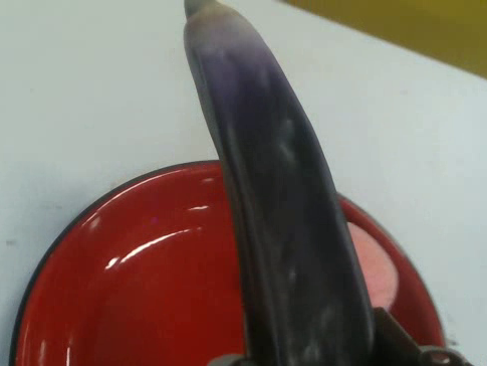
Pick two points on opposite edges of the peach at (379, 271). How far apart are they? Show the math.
Real size ≈ 4.8 cm
Opposite edges: (368, 233), (390, 307)
Size in the image = √((390 − 368)² + (307 − 233)²) = 77 px
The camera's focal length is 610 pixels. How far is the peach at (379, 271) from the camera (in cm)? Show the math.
Depth = focal length × real size ÷ size in the image = 610 × 4.8 ÷ 77 = 38.0 cm
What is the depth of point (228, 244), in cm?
39.8
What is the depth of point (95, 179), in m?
0.41
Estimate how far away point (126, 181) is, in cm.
41.2
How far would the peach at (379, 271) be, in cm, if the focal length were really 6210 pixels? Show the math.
Depth = focal length × real size ÷ size in the image = 6210 × 4.8 ÷ 77 = 387.1 cm
